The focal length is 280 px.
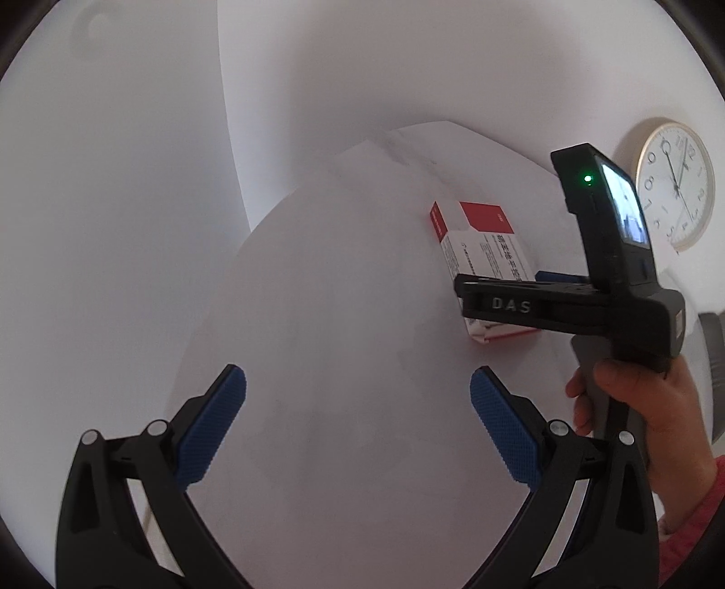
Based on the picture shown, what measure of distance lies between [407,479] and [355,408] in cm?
5.7

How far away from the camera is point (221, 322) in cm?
17.1

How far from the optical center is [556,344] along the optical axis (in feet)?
0.653

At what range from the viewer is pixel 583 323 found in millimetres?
80

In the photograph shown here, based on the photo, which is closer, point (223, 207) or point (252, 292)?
point (252, 292)

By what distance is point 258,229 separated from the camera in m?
0.209

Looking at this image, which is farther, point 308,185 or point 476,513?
point 308,185

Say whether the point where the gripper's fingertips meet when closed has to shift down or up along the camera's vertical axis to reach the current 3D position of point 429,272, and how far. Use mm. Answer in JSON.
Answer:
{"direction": "up", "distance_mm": 53}

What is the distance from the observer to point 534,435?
6.4 cm

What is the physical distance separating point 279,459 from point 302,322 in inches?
3.49

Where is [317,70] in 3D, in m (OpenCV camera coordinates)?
(-0.062, -0.352, 0.327)

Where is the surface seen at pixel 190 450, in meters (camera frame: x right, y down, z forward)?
(-0.050, 0.046, 0.064)

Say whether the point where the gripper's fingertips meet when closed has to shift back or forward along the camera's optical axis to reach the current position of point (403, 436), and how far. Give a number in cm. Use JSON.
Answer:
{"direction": "forward", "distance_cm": 2.4}

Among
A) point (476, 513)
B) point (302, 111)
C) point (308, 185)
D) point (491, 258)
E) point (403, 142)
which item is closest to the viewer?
point (476, 513)

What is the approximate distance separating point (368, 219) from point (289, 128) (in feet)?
1.131

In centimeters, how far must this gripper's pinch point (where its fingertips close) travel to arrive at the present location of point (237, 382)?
5.6

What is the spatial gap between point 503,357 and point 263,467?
181 millimetres

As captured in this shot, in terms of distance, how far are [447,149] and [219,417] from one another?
0.357m

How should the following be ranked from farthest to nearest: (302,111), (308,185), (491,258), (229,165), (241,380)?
(229,165), (302,111), (308,185), (491,258), (241,380)

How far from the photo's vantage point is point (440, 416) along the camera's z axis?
0.163 meters

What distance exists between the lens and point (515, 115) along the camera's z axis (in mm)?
299

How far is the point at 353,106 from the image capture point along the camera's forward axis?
1.208ft

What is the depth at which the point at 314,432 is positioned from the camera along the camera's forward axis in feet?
0.491

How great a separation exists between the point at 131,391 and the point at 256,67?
66.9cm

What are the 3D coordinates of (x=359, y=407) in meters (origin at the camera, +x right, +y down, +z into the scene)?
(0.001, 0.067, 0.160)

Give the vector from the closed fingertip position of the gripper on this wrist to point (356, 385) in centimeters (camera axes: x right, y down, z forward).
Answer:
(0.0, 2.0, 3.6)

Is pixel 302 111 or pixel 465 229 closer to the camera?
pixel 465 229
